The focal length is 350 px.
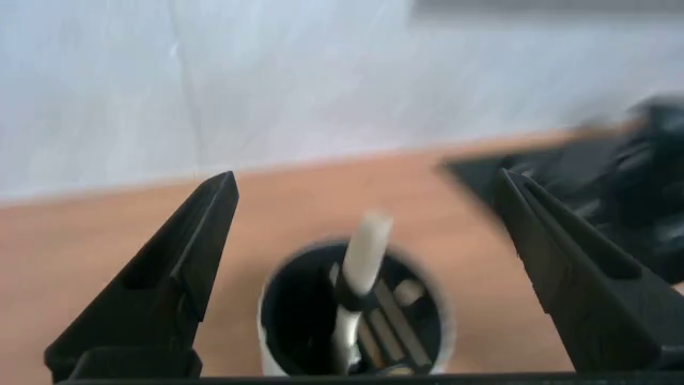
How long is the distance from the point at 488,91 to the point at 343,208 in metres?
0.470

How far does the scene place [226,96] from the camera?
640mm

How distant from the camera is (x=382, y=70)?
70.6cm

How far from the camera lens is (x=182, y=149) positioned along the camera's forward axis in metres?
0.678

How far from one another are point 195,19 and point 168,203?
12.31 inches

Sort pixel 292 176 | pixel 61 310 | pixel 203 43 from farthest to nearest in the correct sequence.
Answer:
pixel 292 176 → pixel 203 43 → pixel 61 310

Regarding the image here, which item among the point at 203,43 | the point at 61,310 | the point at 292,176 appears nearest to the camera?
the point at 61,310

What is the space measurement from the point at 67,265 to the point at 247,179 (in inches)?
12.65

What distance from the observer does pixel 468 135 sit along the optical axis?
3.024ft

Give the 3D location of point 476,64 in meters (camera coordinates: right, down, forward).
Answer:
(0.297, -0.284, 0.764)

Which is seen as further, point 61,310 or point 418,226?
point 418,226

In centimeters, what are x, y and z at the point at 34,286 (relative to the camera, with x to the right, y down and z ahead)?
(-41.5, 12.5, 47.0)

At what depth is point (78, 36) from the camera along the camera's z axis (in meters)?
0.507

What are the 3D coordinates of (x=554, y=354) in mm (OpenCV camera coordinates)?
(304, 228, 490)

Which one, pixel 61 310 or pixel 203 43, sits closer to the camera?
pixel 61 310

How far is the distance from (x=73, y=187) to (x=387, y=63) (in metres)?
0.639

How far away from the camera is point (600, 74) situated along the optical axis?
84.1 centimetres

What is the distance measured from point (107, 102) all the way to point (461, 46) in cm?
66.9

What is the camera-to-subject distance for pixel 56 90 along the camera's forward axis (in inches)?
21.33

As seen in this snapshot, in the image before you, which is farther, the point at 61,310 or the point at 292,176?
the point at 292,176

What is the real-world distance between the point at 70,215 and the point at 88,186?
0.264ft

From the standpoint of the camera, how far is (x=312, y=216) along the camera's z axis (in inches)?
25.68

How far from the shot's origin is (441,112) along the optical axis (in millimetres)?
840
